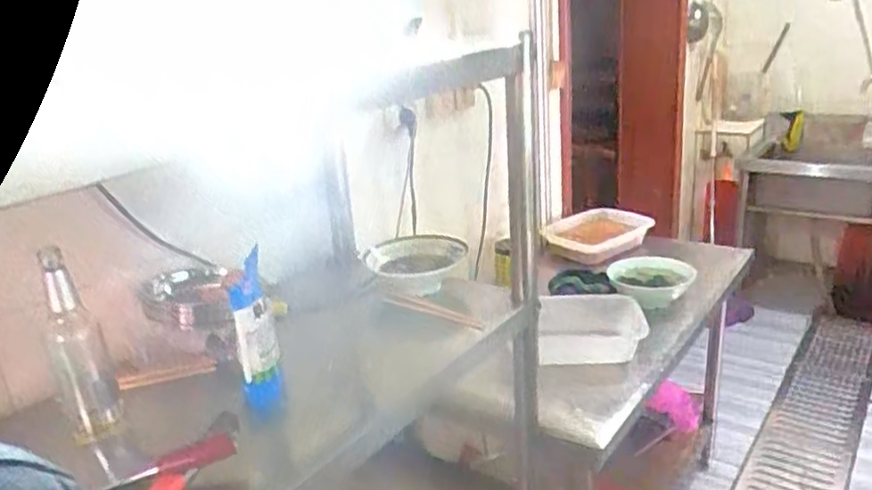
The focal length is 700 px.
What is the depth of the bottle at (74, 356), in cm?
87.6
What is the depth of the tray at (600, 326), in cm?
153.4
